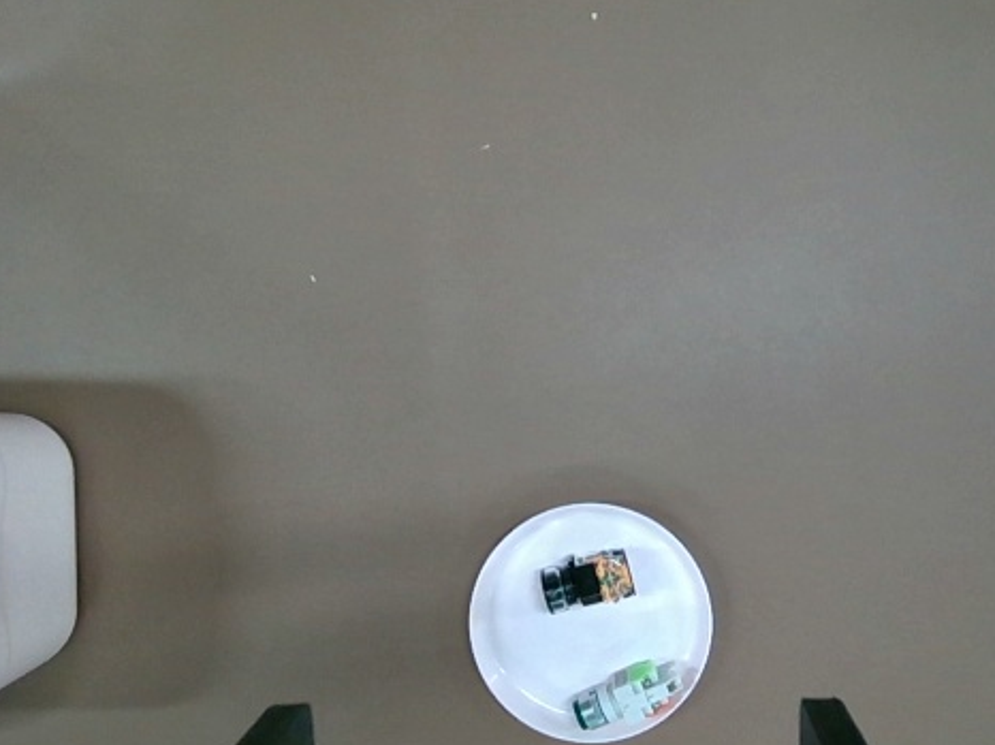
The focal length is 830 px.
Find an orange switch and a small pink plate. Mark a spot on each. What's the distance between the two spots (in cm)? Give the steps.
Orange switch: pixel (590, 581), depth ≈ 61.3 cm
Small pink plate: pixel (532, 650), depth ≈ 64.1 cm
Offset in the image plane ≈ 7.4 cm
Depth offset = 64.1 - 61.3 = 2.8 cm
Straight-line distance = sqrt(offset in the image plane^2 + depth offset^2) = sqrt(7.4^2 + 2.8^2) = 7.9 cm
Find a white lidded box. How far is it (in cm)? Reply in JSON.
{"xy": [20, 545], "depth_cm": 56.6}
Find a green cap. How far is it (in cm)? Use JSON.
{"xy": [633, 699], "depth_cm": 61.1}
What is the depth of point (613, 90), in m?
0.629
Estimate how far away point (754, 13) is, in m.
0.625
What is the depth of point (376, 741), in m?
0.649
